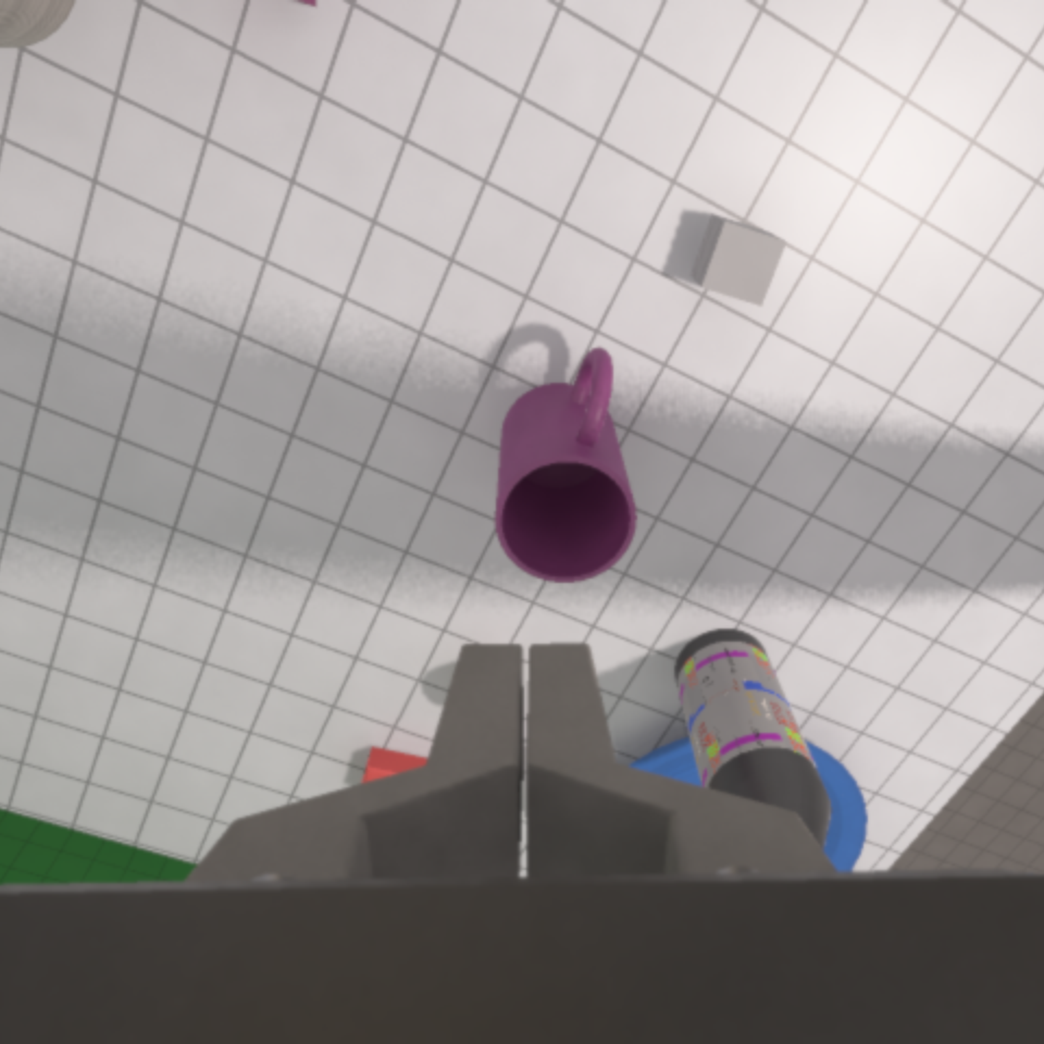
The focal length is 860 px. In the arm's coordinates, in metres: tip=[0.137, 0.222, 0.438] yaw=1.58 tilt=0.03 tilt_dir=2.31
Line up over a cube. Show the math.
Cube: pixel (738, 259)
Going straight down, the gripper lands at: (526, 254)
Error right in the image ≈ 0.105 m
Error up in the image ≈ 0.004 m
Image right, in the arm's axes = (cos(yaw), sin(yaw)) = (cos(1.58), sin(1.58)) = (-0.009, 1.000)
Image up, in the arm's axes = (-sin(yaw), cos(yaw)) = (-1.000, -0.009)
Move = error right × image right + error up × image up = 0.105 × (-0.009, 1.000) + 0.004 × (-1.000, -0.009) = (-0.005, 0.105) m
Target = tip + move = (0.137, 0.222) + (-0.005, 0.105) = (0.132, 0.327) m
Length of the move = √((-0.005)² + 0.105²) = 0.105 m
Lined up to begin with (within 0.02 m)? 0.105 ≥ 0.02, so no
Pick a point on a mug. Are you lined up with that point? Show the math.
Mug: pixel (564, 499)
Going straight down, the gripper lands at: (526, 254)
Error right in the image ≈ 0.021 m
Error up in the image ≈ -0.132 m
Image right, in the arm's axes = (cos(yaw), sin(yaw)) = (cos(1.58), sin(1.58)) = (-0.009, 1.000)
Image up, in the arm's axes = (-sin(yaw), cos(yaw)) = (-1.000, -0.009)
Move = error right × image right + error up × image up = 0.021 × (-0.009, 1.000) + (-0.132) × (-1.000, -0.009) = (0.132, 0.022) m
Target = tip + move = (0.137, 0.222) + (0.132, 0.022) = (0.269, 0.244) m
Length of the move = √(0.132² + 0.022²) = 0.134 m
Lined up (within 0.02 m)? 0.134 ≥ 0.02, so no
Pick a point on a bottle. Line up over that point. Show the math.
Bottle: pixel (747, 727)
Going straight down, the gripper lands at: (526, 254)
Error right in the image ≈ 0.119 m
Error up in the image ≈ -0.236 m
Image right, in the arm's axes = (cos(yaw), sin(yaw)) = (cos(1.58), sin(1.58)) = (-0.009, 1.000)
Image up, in the arm's axes = (-sin(yaw), cos(yaw)) = (-1.000, -0.009)
Move = error right × image right + error up × image up = 0.119 × (-0.009, 1.000) + (-0.236) × (-1.000, -0.009) = (0.235, 0.121) m
Target = tip + move = (0.137, 0.222) + (0.235, 0.121) = (0.372, 0.343) m
Length of the move = √(0.235² + 0.121²) = 0.264 m
Lined up to begin with (within 0.02 m)? 0.264 ≥ 0.02, so no
